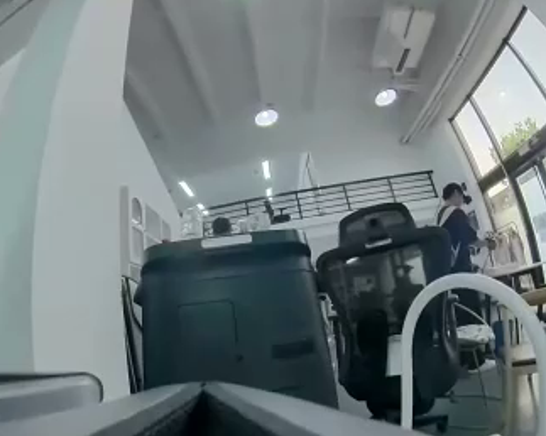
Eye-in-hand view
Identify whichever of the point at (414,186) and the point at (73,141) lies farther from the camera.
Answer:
The point at (414,186).
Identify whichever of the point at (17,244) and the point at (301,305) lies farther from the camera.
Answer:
The point at (301,305).
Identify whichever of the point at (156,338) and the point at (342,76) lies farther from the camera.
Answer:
The point at (342,76).
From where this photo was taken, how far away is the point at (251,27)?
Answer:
175 inches.
